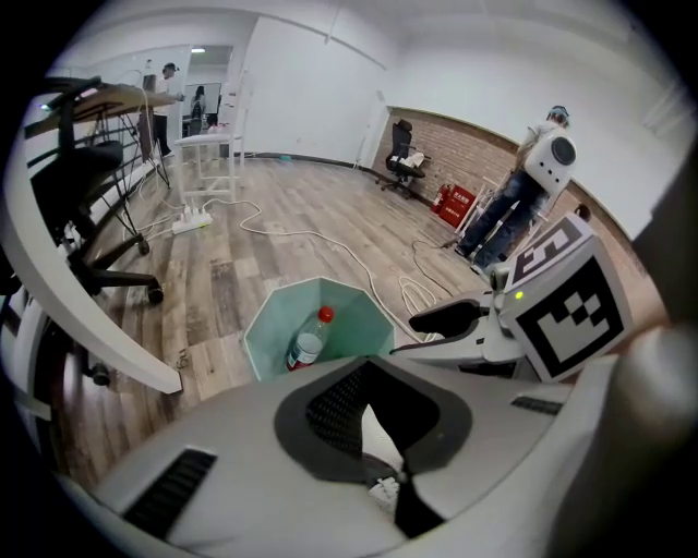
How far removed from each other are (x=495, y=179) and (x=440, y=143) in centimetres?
102.5

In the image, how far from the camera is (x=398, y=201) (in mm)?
2066

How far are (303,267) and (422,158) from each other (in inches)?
103.17

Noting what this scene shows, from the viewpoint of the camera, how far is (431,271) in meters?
1.008

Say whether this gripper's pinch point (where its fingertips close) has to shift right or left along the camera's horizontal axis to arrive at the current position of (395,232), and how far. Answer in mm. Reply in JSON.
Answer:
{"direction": "right", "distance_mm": 253}

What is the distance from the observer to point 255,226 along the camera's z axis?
31.12 inches

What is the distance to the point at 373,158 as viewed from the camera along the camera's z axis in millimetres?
2970

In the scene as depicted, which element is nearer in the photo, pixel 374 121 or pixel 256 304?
pixel 256 304

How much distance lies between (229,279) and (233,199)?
2.339ft

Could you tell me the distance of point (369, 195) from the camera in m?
1.818

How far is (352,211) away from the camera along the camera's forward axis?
1.300m

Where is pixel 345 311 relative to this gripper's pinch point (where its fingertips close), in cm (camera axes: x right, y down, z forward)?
(-4.4, 2.7, 23.5)

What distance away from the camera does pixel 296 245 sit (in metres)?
0.782

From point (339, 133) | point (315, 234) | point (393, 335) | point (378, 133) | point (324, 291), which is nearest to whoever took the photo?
point (393, 335)

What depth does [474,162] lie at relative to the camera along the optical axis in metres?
1.783

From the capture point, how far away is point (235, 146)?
1.595m

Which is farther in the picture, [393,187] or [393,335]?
[393,187]

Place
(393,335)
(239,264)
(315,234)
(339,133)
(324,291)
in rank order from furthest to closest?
(339,133) > (315,234) > (239,264) > (324,291) > (393,335)

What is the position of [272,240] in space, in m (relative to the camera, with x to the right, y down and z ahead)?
(-0.450, -0.168, 0.753)

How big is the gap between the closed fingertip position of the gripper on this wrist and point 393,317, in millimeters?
562

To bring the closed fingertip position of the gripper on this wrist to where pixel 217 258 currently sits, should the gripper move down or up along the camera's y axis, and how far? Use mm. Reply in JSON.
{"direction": "up", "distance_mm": 117}

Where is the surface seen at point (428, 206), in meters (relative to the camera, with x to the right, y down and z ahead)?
(1.076, -1.107, 2.492)

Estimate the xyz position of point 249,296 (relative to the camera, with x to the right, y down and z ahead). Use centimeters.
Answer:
(-39.6, 8.1, 50.8)

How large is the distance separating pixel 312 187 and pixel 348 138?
1907mm

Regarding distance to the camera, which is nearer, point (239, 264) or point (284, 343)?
point (284, 343)

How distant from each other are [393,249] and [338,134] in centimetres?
264.5

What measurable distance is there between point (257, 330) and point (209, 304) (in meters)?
0.413
